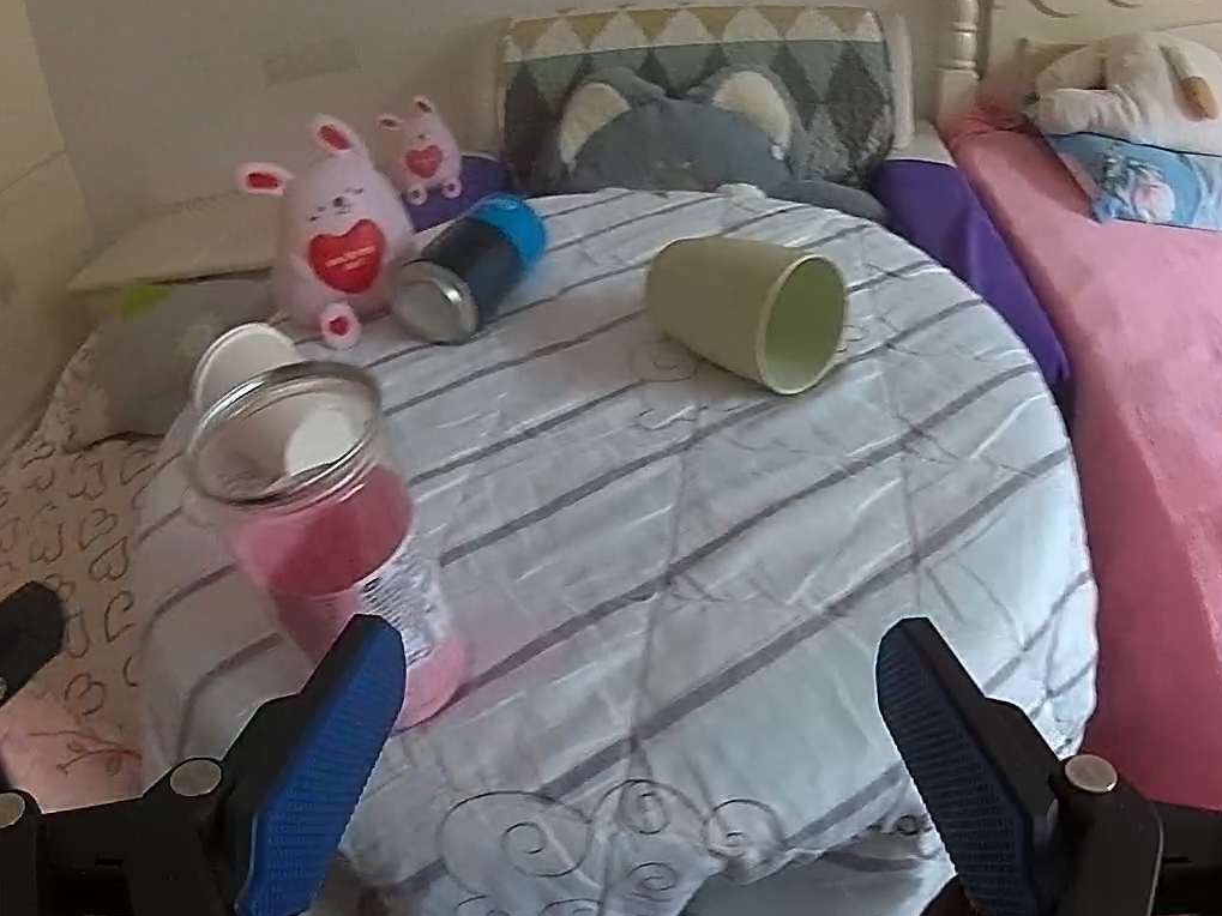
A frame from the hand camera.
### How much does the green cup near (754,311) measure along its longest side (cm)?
12.1 cm

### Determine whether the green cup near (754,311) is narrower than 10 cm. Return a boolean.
true

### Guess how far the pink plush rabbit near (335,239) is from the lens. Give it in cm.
47.3 cm

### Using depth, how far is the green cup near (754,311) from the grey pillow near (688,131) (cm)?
77.2 cm

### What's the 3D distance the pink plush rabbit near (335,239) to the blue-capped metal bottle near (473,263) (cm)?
10.9 cm

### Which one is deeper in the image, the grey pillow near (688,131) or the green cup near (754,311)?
the grey pillow

